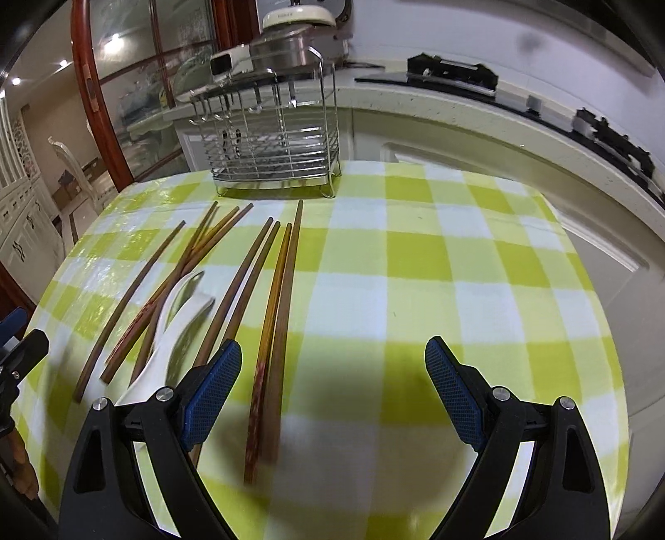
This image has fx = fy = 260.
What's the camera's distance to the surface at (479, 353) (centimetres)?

roughly 15.3 centimetres

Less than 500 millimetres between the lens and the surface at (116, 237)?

yes

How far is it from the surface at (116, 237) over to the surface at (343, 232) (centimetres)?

roughly 34.9 centimetres

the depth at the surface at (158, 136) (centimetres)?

roughly 170.4 centimetres

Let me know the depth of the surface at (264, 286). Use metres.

roughly 0.206 metres

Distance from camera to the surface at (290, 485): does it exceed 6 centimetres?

yes

